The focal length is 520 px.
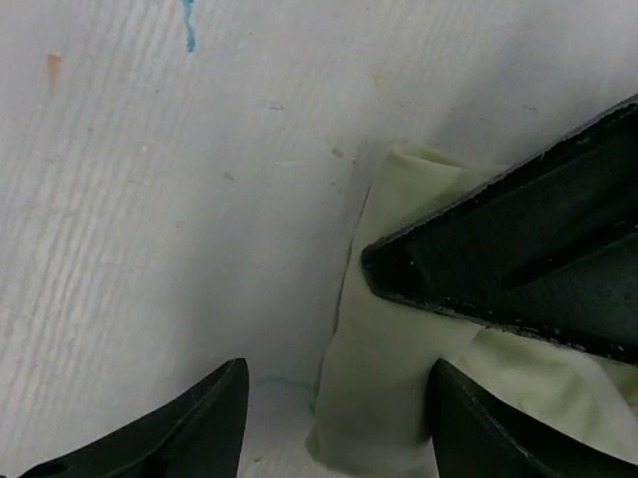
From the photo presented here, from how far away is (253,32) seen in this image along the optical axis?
0.146 meters

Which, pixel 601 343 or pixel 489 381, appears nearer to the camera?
pixel 601 343

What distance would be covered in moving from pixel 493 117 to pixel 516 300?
6.6cm

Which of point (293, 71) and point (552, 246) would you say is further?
point (293, 71)

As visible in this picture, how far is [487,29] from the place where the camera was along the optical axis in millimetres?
158

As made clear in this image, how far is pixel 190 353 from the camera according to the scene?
149mm

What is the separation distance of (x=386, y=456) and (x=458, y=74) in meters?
0.115

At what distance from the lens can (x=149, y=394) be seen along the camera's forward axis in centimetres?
14.8

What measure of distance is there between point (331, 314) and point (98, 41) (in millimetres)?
97

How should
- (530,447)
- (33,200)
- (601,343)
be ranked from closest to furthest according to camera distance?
(530,447) → (601,343) → (33,200)

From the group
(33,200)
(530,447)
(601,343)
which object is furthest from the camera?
(33,200)

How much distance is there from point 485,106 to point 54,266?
133mm

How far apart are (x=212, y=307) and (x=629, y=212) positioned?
0.357ft

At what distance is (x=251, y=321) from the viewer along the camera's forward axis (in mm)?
151

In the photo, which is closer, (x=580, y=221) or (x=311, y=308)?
(x=580, y=221)

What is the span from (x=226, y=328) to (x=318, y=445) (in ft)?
0.146

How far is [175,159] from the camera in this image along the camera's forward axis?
145 millimetres

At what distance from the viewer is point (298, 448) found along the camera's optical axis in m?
0.157

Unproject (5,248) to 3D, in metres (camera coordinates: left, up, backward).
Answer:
(0.082, -0.003, -0.138)

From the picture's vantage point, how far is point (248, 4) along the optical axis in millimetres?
145

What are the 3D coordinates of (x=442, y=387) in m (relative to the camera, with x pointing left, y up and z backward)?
(-0.030, -0.036, -0.123)

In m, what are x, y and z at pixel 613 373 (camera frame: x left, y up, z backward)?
(-0.098, -0.045, -0.165)

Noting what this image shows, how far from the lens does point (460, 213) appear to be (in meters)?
0.128
